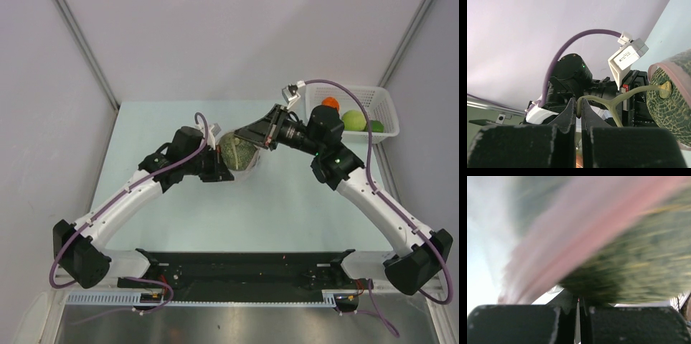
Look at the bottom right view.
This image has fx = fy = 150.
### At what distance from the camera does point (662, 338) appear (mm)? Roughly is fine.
Around 30 mm.

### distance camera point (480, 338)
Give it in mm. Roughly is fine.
Around 30 mm.

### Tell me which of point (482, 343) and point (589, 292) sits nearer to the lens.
Point (482, 343).

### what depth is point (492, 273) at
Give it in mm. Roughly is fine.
Around 285 mm.

